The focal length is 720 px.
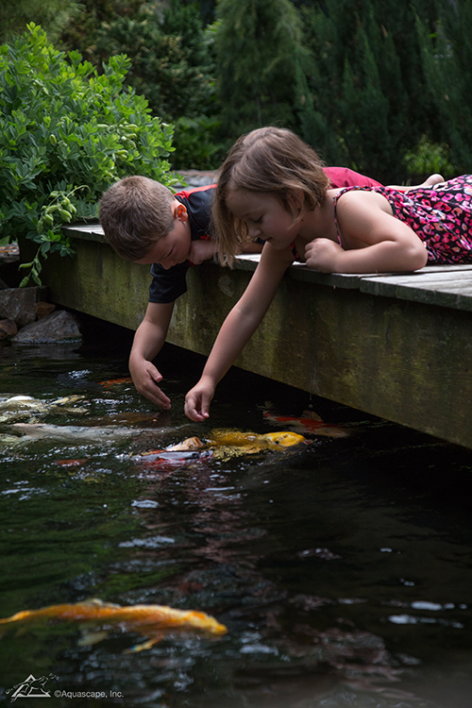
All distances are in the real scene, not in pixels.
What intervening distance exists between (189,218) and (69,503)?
1.42 meters

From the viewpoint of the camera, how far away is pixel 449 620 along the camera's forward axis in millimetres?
1612

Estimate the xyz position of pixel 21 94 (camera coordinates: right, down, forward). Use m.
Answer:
(-1.44, -1.74, 4.84)

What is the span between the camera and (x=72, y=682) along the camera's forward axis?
1439 millimetres

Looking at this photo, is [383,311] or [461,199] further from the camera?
[461,199]

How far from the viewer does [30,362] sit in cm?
427

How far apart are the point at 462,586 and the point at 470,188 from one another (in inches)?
68.4

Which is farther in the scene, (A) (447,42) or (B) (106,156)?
(A) (447,42)

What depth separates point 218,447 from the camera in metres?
2.72

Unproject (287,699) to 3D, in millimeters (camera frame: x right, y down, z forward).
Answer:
(99, 664, 1382)

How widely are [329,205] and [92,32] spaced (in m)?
11.8

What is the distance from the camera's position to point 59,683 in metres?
1.44

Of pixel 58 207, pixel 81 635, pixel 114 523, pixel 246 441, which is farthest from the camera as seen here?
pixel 58 207

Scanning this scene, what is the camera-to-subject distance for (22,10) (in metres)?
7.95

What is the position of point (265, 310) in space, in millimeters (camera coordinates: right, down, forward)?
(114, -168, 2758)

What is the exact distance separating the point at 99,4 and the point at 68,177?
32.6ft

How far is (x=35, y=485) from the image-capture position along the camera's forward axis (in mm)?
2381

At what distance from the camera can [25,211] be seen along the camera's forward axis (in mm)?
4746

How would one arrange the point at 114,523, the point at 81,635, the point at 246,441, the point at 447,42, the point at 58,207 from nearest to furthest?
the point at 81,635 → the point at 114,523 → the point at 246,441 → the point at 58,207 → the point at 447,42

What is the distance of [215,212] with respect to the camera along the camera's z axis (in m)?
2.54

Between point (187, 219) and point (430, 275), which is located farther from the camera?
point (187, 219)

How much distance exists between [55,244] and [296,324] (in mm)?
2526

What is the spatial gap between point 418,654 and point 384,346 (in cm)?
108
